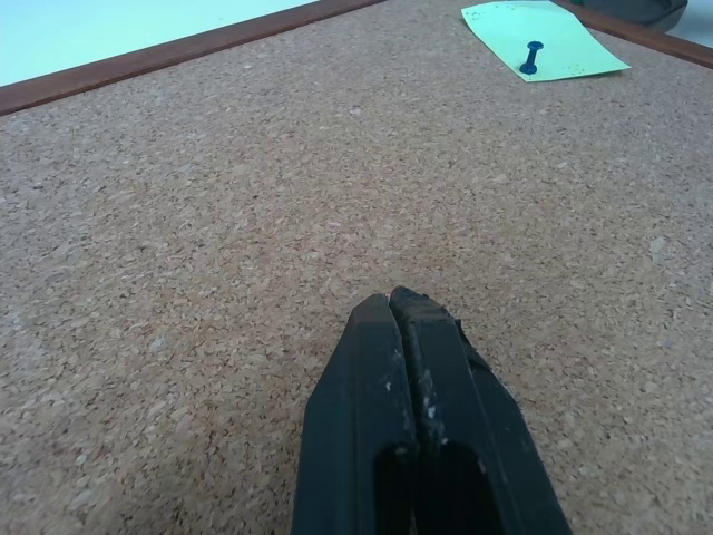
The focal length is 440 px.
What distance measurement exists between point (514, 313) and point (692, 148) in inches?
4.80

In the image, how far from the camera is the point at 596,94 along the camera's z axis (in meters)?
0.195

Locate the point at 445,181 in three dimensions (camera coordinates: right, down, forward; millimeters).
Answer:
(30, -30, 148)

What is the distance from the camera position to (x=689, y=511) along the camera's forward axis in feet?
0.288

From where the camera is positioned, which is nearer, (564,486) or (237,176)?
(564,486)

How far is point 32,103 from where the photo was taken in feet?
0.537

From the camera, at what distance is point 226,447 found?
0.293ft

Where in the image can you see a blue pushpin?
[530,57]

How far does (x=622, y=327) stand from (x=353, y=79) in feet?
0.468

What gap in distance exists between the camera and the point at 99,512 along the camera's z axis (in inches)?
3.11

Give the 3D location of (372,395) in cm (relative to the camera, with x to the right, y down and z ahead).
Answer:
(0.2, 1.8, 6.2)

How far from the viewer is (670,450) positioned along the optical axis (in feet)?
0.312

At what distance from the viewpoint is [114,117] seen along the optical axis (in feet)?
0.530

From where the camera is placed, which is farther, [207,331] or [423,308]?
[207,331]

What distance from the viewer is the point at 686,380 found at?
0.106 m

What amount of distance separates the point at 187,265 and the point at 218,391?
0.038 meters

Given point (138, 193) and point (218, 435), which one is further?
point (138, 193)

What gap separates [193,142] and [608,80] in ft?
0.620
